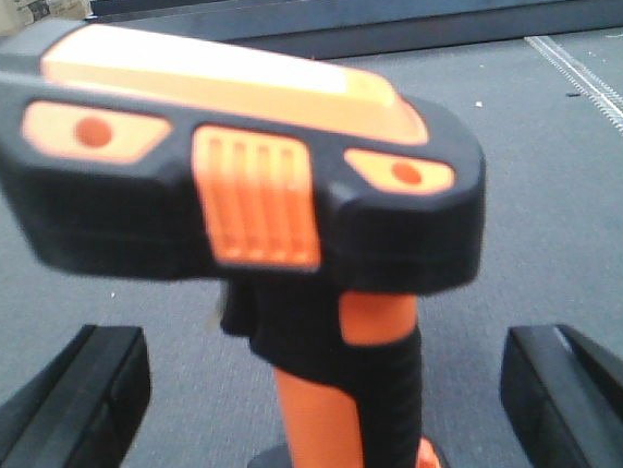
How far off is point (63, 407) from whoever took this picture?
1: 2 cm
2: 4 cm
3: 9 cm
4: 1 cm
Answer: 3
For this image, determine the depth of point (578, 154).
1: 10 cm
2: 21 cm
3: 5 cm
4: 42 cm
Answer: 4
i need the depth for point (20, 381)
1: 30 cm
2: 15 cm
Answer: 1
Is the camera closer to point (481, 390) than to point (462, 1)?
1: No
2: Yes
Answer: 2
